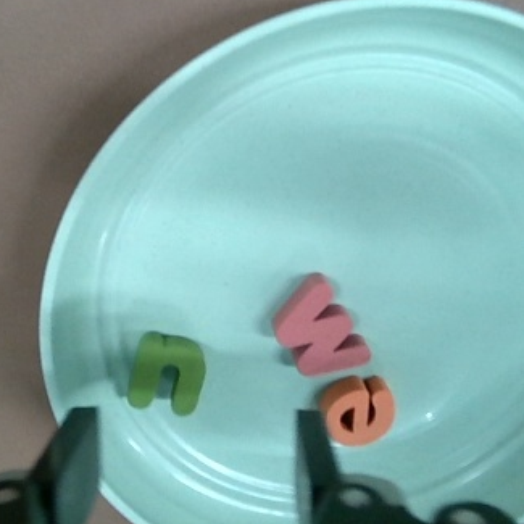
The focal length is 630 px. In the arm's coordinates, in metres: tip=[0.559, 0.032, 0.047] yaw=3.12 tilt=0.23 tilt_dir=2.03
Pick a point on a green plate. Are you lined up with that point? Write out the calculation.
Green plate: at (478, 118)
Where the gripper would land: (192, 366)
Gap right in the picture ≈ 0.089 m
Gap up in the picture ≈ 0.076 m
Picture right, in the arm's axes = (cos(yaw), sin(yaw)) = (cos(3.12), sin(3.12)) = (-1.000, 0.022)
Picture up, in the arm's axes = (-sin(yaw), cos(yaw)) = (-0.022, -1.000)
Move = gap right * picture right + gap up * picture up = 0.089 * (-1.000, 0.022) + 0.076 * (-0.022, -1.000) = (-0.091, -0.074) m
Goal = tip + move = (0.559, 0.032) + (-0.091, -0.074) = (0.468, -0.042) m
Distance to move = sqrt((-0.091)^2 + (-0.074)^2) = 0.117 m
Lined up (within 0.02 m)? 0.117 >= 0.02, so no
